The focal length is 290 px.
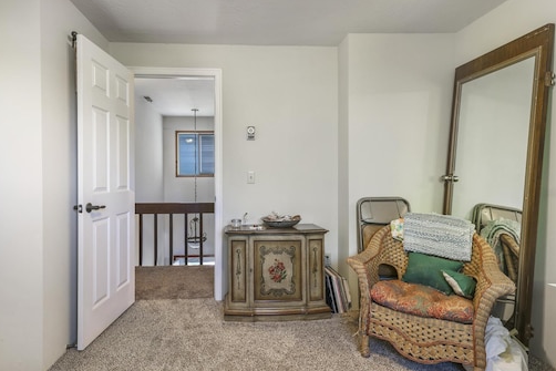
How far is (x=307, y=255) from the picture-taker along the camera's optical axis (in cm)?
245

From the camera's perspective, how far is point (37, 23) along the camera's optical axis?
1.57 meters

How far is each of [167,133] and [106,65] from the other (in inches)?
153

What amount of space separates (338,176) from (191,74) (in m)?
1.74

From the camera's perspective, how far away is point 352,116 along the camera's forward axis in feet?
8.73

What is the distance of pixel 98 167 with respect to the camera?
2001mm

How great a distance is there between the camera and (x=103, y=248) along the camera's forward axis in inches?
81.7

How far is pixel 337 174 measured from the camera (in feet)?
9.63

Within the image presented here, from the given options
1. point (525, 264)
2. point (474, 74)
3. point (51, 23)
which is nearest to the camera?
point (51, 23)

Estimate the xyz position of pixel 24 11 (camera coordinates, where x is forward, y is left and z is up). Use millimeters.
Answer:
(1551, 1506, 1035)

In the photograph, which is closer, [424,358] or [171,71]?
[424,358]

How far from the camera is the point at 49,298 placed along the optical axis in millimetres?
1662

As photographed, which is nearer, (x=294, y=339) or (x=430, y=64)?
(x=294, y=339)

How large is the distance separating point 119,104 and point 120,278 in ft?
4.84

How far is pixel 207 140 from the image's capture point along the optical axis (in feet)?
19.6

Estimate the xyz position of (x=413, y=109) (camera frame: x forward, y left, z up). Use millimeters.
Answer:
(2718, -1211, 695)

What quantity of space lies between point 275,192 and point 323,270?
0.86m

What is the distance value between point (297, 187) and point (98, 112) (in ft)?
6.05

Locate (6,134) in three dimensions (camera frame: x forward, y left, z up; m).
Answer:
(1.54, 1.61, 0.30)

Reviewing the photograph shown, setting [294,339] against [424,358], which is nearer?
[424,358]

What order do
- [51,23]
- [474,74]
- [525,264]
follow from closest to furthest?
[51,23], [525,264], [474,74]

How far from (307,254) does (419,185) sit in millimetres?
1217

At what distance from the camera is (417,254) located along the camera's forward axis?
2194 millimetres
